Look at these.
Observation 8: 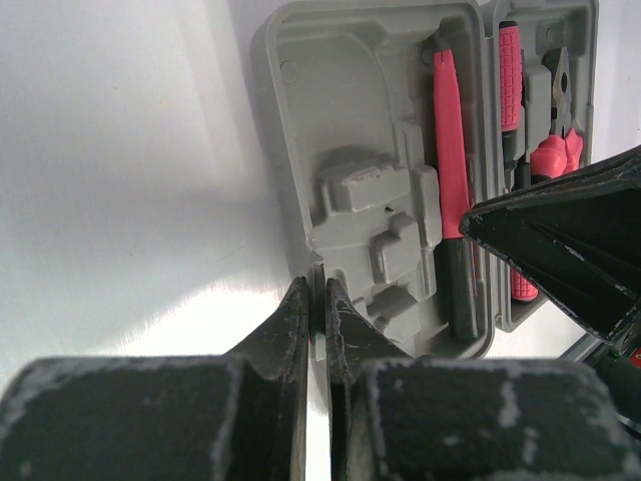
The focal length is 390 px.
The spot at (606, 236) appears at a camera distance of 14.6 cm.
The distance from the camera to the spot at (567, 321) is 38.4 cm.
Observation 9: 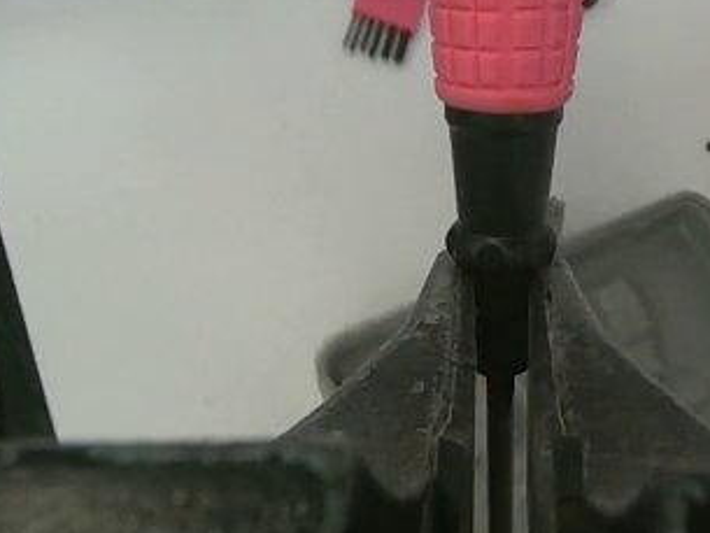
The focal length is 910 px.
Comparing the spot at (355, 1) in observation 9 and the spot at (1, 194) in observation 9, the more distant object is the spot at (355, 1) in observation 9.
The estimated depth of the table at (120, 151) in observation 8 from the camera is 12.8 cm.
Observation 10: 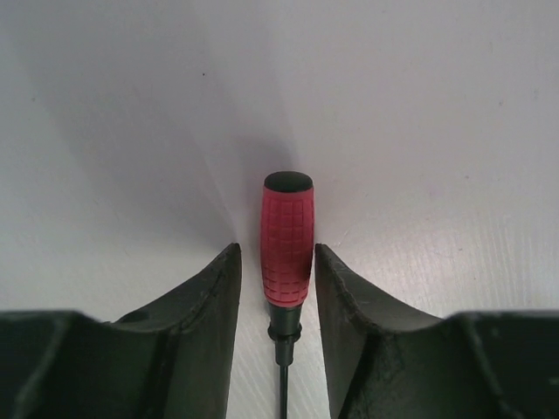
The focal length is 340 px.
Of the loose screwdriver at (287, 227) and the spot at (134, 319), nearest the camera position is the spot at (134, 319).
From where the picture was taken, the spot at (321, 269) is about 11.9 cm away.
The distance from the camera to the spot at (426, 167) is 14.3 cm.
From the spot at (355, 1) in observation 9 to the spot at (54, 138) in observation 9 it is 16.0 cm.
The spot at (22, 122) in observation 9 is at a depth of 41.8 cm.
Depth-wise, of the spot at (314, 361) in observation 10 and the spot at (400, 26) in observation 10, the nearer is the spot at (400, 26) in observation 10.
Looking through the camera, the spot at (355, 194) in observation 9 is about 41.7 cm away.
